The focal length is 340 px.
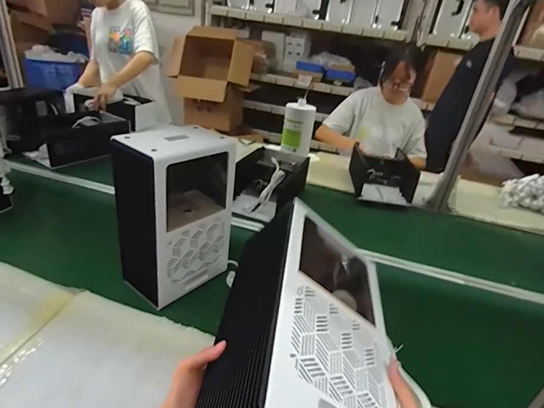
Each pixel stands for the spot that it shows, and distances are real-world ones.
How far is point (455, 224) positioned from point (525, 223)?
0.821 feet

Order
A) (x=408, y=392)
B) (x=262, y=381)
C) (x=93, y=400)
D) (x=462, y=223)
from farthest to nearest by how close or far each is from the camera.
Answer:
(x=462, y=223) > (x=93, y=400) > (x=408, y=392) > (x=262, y=381)

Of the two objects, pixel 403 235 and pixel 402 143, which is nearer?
pixel 403 235

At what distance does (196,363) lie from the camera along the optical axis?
42.0 cm

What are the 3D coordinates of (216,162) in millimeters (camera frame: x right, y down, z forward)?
(-115, -87, 702)

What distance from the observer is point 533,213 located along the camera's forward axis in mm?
1372

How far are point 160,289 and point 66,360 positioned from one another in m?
0.20

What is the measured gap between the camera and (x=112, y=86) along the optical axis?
163.9 cm

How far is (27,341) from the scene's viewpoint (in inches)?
24.04

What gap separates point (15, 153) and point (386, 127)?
169.1 centimetres

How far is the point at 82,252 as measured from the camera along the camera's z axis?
148.7 cm

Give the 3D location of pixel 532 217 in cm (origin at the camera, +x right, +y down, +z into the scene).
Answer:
(101.1, 5.4, 130.8)

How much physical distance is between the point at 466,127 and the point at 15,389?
1.36 metres

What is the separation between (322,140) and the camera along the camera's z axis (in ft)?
6.23

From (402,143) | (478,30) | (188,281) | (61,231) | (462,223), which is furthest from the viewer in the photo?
(478,30)

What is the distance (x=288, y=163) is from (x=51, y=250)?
1064 millimetres

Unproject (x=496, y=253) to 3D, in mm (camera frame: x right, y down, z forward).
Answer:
(848, 187, 1270)

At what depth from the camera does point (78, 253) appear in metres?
1.48

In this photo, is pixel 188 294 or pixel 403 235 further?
pixel 403 235

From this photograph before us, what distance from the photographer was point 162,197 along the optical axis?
0.62 m

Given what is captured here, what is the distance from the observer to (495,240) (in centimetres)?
126.2

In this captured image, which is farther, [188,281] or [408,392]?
[188,281]

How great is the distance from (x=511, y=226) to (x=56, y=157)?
171.9 centimetres
